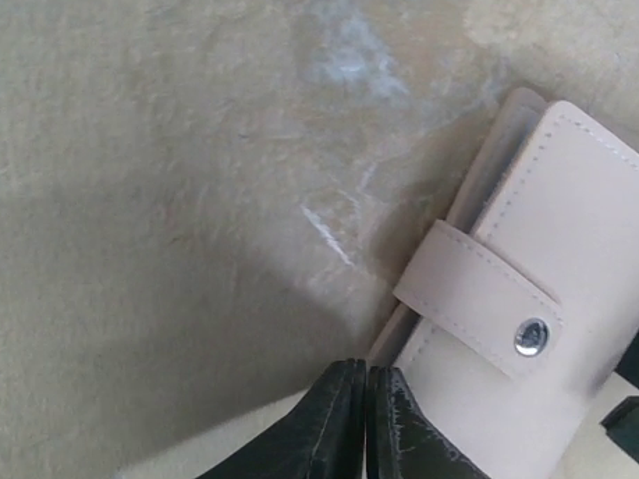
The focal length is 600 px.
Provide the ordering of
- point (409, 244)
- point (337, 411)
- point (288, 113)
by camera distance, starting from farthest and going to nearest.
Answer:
point (409, 244), point (288, 113), point (337, 411)

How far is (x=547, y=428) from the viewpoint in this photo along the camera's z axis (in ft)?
0.52

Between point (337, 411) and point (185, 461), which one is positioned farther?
point (185, 461)

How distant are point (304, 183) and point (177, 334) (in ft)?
0.14

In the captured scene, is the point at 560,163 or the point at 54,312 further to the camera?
the point at 560,163

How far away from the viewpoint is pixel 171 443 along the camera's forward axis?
0.451 feet

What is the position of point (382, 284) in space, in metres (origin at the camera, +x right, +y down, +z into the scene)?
(0.016, 0.012, 0.151)

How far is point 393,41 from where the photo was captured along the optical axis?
0.429ft

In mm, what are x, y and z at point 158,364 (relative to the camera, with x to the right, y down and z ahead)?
(-33, 26, 130)

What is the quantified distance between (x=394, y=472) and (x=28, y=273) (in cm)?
7.4

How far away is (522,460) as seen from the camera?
6.30 inches

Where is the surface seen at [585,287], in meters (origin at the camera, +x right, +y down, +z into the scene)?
(0.069, 0.012, 0.148)

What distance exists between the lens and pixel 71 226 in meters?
0.11

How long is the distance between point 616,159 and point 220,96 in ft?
0.31

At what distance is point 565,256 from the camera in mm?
145

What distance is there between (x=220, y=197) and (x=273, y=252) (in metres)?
0.02

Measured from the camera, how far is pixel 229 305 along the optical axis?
5.24 inches

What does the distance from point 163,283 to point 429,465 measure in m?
0.07

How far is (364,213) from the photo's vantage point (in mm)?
142

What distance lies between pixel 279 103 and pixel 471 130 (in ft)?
0.17

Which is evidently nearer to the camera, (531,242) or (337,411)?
(337,411)

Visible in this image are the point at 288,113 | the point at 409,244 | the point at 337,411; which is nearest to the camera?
the point at 337,411

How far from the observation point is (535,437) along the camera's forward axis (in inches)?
6.26
